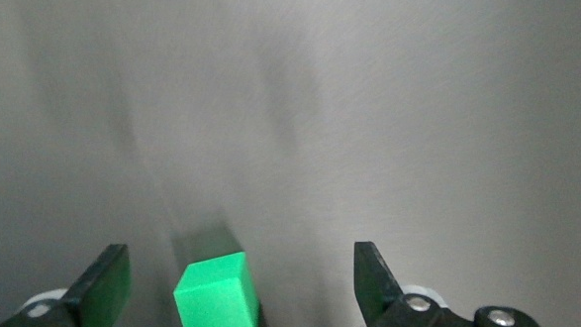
Robot self-check: advance 0.96 cm in gripper direction; still short of the small bright green cube?
yes

Within 5 cm, is the end effector aimed at the small bright green cube?
yes

